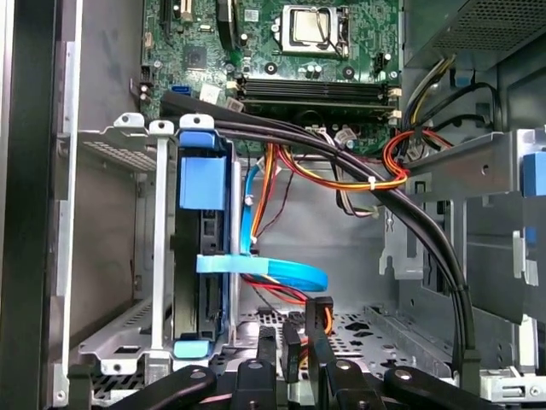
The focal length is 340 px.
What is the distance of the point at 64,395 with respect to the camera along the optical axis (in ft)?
0.50

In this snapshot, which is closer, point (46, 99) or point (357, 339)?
point (46, 99)

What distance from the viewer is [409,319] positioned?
0.987 ft

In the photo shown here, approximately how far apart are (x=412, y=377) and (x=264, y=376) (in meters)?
0.05

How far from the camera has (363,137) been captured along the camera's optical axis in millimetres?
322

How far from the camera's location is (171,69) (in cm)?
31.3

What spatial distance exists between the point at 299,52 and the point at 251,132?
0.12 meters

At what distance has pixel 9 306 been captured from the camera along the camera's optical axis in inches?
5.80

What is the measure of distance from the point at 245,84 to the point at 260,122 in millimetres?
80

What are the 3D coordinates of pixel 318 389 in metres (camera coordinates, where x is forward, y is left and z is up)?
(0.112, -0.015, -0.061)

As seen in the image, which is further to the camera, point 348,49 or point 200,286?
point 348,49

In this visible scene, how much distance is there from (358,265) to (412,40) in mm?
222

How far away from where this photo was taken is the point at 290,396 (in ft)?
0.51

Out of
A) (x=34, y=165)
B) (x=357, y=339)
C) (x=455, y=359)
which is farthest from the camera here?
(x=357, y=339)

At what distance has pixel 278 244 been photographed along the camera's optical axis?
0.33 meters

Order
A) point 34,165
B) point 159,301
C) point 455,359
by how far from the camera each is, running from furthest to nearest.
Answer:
point 455,359
point 159,301
point 34,165

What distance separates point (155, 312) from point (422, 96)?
294 mm

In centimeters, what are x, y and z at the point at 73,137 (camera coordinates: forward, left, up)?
(15.9, 9.5, 3.4)

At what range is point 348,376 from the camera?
10.2cm

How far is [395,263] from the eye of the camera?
0.904ft

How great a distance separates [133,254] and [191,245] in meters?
0.16

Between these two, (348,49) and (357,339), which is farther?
(348,49)

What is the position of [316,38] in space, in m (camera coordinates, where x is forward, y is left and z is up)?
(0.315, -0.041, 0.161)
